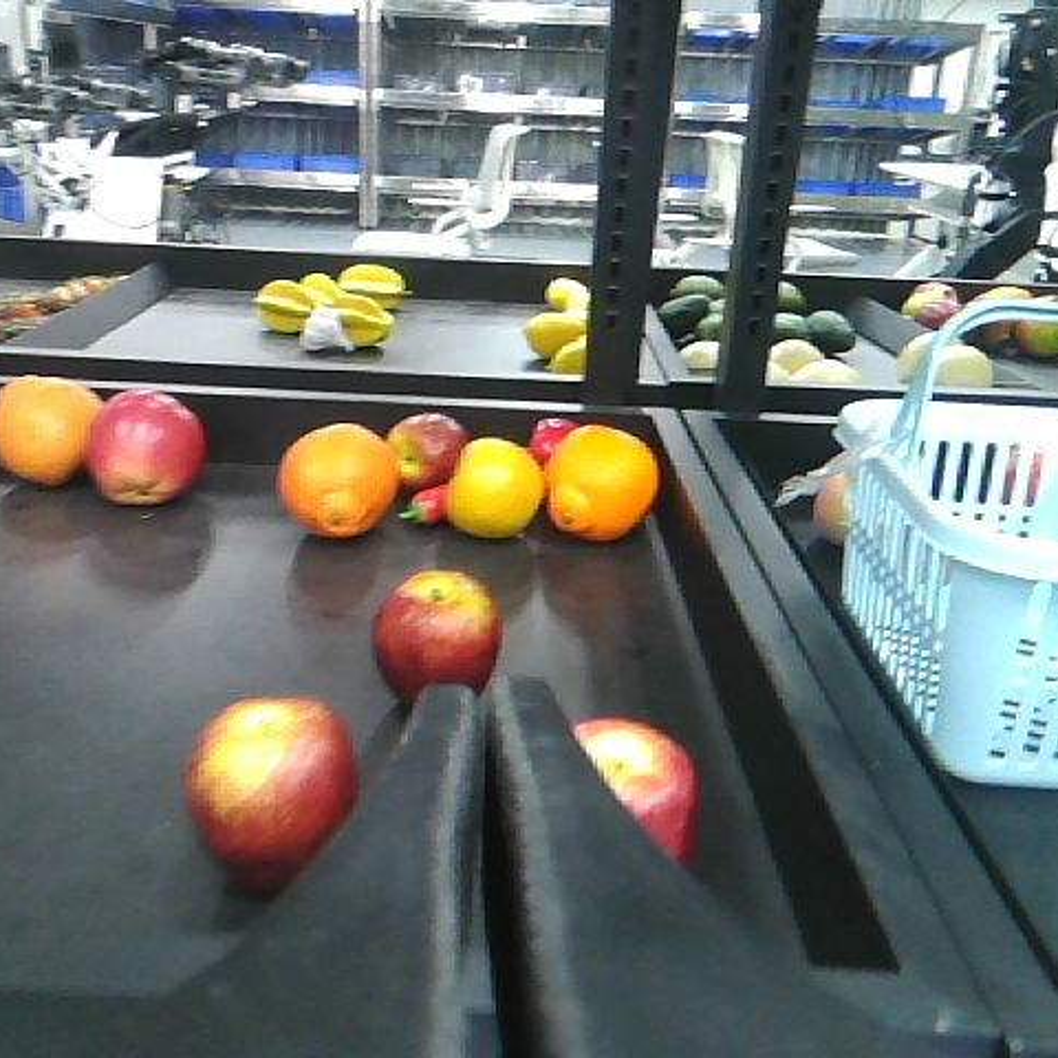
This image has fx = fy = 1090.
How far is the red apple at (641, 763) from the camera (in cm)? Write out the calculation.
Real size ≈ 6.3 cm
Opposite edges: (600, 718), (695, 823)
Size in the image = √((695 - 600)² + (823 - 718)²) = 142 px
Depth = focal length × real size / size in the image = 1090 × 6.3 / 142 = 48.4 cm
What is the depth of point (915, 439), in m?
0.638
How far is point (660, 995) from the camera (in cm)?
6.3
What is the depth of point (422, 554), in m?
0.863
